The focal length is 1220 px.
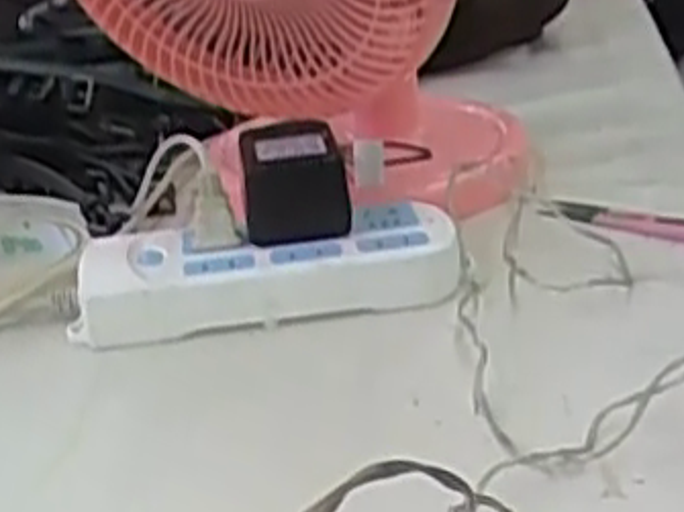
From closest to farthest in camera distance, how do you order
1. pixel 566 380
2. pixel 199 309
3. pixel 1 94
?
pixel 566 380, pixel 199 309, pixel 1 94

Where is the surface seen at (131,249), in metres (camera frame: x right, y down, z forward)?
(-0.106, -0.003, 0.611)

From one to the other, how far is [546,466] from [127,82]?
1.583 feet

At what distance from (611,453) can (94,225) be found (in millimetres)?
343

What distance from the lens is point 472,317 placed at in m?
0.557

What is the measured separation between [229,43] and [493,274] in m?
0.209

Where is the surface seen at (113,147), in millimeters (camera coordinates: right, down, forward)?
(-149, -71, 791)

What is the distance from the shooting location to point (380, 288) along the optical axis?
1.909ft

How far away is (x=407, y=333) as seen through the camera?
566 mm

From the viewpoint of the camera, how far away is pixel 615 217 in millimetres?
647

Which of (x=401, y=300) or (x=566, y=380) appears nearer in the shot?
(x=566, y=380)

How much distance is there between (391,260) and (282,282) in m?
0.053

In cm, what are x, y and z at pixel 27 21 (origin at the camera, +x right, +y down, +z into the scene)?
(-29.2, -21.9, 112.4)

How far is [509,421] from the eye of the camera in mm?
485

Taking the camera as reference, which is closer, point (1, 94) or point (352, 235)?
point (352, 235)

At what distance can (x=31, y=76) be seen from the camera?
815 millimetres

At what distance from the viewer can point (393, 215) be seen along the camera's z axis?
2.023 feet

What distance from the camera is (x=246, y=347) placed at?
55.9 cm

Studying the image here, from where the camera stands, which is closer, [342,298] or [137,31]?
[342,298]

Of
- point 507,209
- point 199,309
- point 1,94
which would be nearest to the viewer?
point 199,309

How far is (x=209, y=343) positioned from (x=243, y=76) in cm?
18.6

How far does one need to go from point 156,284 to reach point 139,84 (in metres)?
0.287

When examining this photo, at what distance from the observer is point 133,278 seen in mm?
571
